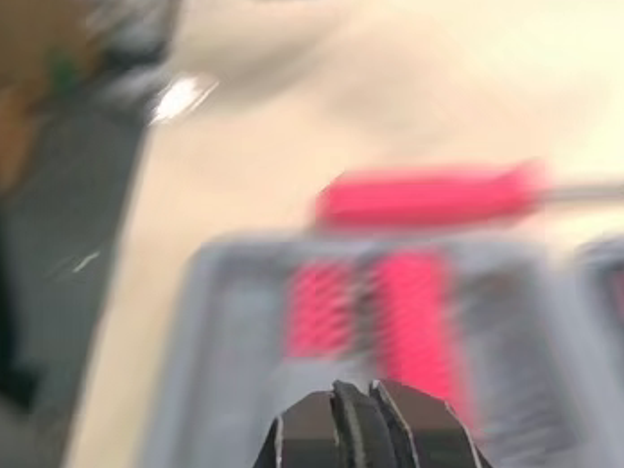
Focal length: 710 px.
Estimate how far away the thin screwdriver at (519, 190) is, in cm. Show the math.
Actual size ≈ 2.1 cm
Edges: (519, 166), (521, 216)
Size in pixels = √((521 - 519)² + (216 - 166)²) = 50 px
Distance from the camera = focal length × actual size / size in pixels = 710 × 2.1 / 50 = 29.8 cm
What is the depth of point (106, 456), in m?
0.202
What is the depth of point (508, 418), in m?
0.201
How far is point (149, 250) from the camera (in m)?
0.281
